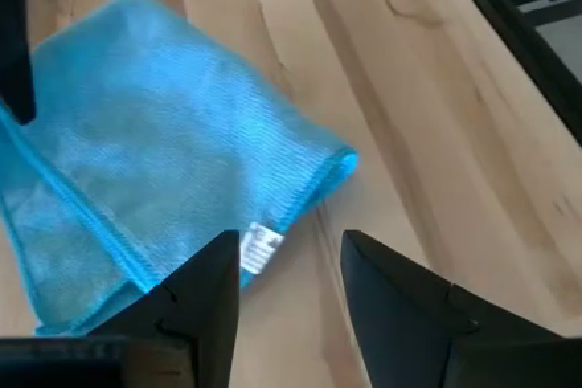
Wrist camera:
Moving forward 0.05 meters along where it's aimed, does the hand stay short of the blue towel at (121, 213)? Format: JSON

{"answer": true}

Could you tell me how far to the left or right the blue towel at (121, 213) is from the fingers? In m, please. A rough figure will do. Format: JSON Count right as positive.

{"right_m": -0.08}

